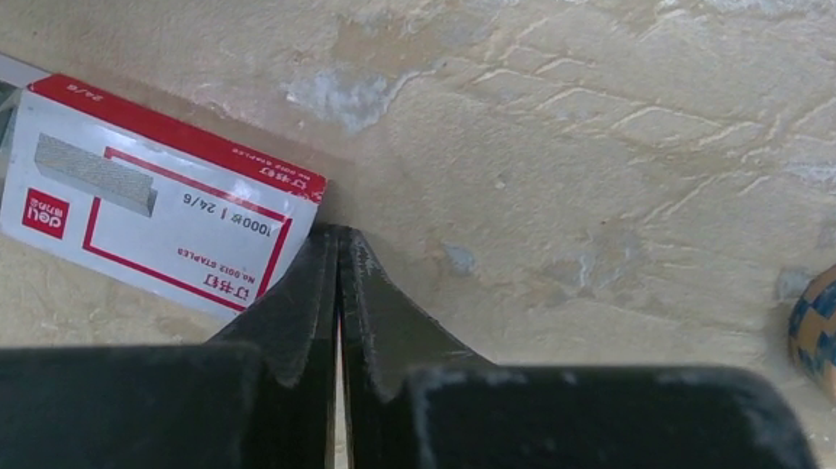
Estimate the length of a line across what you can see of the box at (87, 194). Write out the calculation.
True size ≈ 3.9 cm
Endpoints: (63, 258), (125, 100)
Apparent size = sqrt((125 - 63)^2 + (258 - 100)^2) = 170 px
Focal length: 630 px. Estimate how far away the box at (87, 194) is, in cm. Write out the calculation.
Depth = focal length * true size / apparent size = 630 * 3.9 / 170 = 14.5 cm
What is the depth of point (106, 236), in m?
0.141
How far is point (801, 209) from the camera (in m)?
0.136
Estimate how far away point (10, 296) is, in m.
0.169
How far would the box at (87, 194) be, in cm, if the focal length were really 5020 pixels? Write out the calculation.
Depth = focal length * true size / apparent size = 5020 * 3.9 / 170 = 115.2 cm
